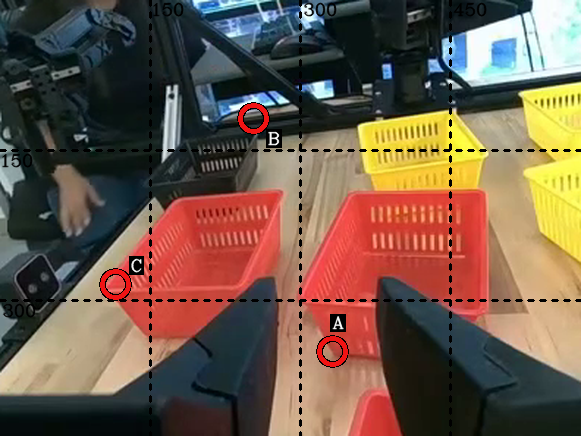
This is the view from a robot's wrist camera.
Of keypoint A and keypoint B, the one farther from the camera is keypoint B.
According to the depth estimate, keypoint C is 37 centimeters from the camera.
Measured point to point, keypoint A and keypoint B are 60 centimeters apart.
